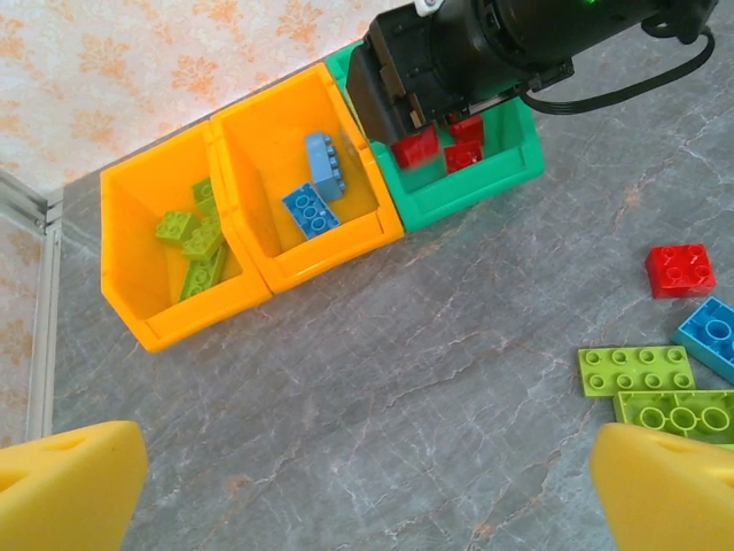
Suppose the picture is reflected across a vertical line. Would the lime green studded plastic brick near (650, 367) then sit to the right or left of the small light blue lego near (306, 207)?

left

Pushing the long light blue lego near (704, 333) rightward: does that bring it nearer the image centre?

no

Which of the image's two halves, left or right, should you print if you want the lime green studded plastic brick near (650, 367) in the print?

right

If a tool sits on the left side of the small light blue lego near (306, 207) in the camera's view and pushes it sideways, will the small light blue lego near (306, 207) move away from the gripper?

no

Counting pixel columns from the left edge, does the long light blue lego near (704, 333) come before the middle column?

no

